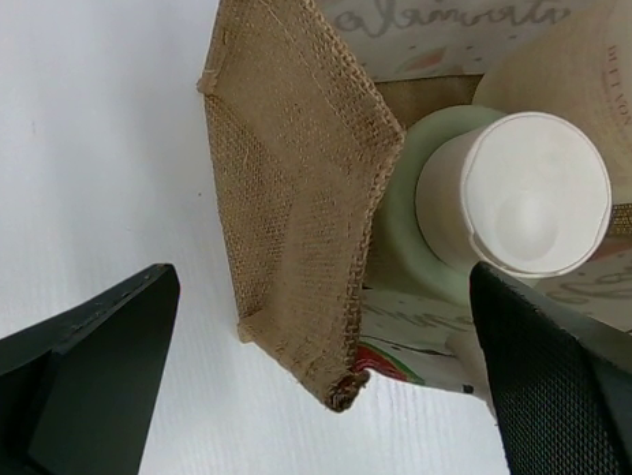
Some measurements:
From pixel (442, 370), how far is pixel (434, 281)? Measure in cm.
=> Approximately 3.1 centimeters
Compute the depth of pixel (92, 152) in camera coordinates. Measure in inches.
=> Approximately 10.4 inches
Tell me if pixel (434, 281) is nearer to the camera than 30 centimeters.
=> Yes
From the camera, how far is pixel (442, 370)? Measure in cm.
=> Approximately 15.3 centimeters
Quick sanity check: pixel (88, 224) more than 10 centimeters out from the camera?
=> Yes
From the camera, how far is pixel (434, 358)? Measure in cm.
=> Approximately 16.4 centimeters
